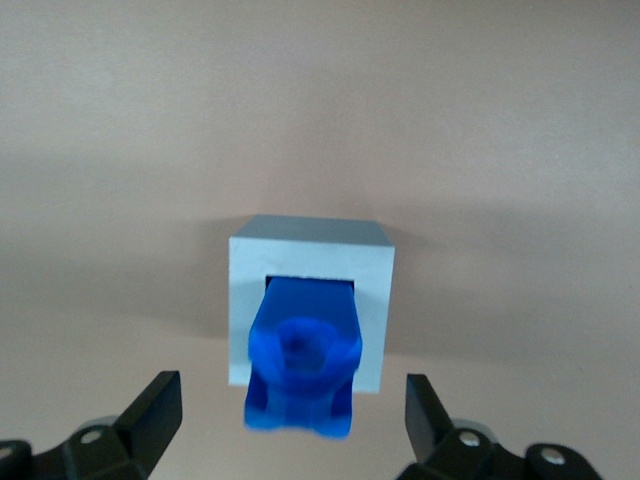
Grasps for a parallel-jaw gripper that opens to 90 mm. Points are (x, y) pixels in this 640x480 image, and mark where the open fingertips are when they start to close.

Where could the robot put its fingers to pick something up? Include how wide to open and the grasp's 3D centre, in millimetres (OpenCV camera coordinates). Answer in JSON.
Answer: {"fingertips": [[219, 332], [387, 369]], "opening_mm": 83, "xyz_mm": [-9, 53, 184]}

